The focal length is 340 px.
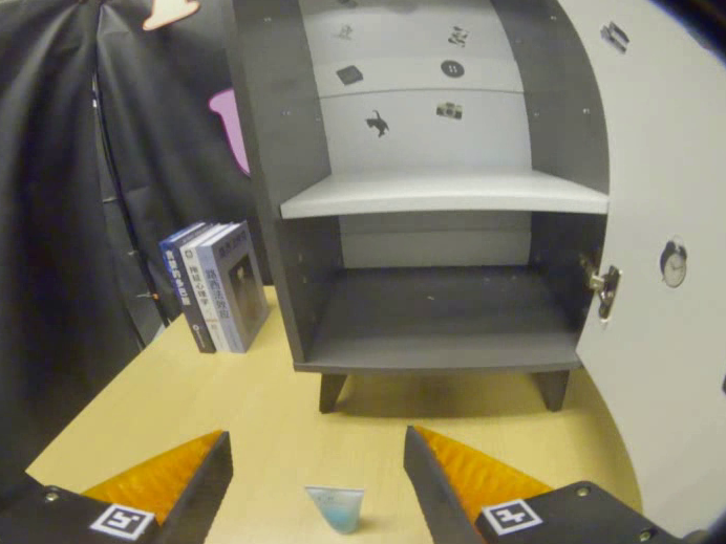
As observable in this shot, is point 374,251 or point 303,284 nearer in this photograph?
point 303,284

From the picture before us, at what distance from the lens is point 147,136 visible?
0.71 metres

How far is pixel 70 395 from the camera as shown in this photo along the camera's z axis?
2.118ft

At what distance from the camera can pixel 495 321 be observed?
440 millimetres

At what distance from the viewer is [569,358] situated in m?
0.34

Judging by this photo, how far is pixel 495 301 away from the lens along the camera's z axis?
1.604 ft

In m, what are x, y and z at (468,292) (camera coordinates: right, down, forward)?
(0.167, 0.035, 0.524)

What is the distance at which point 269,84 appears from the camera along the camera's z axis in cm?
31.1

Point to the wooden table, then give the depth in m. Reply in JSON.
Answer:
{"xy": [230, 407], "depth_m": 0.481}

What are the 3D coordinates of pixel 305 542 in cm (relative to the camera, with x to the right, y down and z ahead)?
(-5.0, 33.2, 25.4)

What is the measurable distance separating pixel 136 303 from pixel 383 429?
86.3 centimetres

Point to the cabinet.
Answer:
(440,176)

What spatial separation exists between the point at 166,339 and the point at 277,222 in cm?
57.9

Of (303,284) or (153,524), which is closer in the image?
(153,524)

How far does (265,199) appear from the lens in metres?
0.32

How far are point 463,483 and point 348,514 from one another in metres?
0.22

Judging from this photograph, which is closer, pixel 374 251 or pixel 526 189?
pixel 526 189

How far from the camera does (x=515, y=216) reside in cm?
56.6

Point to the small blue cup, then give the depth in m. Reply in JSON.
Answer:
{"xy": [335, 508], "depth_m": 0.228}

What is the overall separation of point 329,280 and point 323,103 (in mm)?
356
